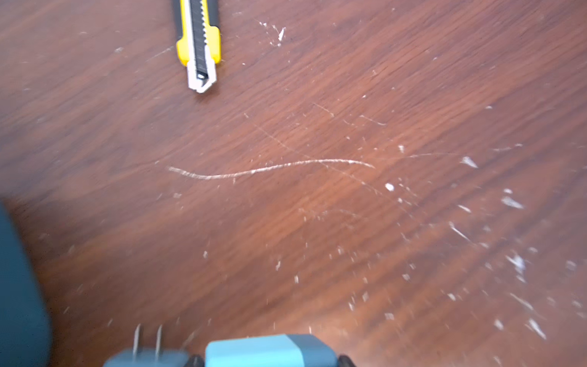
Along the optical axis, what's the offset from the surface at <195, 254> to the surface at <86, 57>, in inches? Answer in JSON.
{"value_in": 1.3}

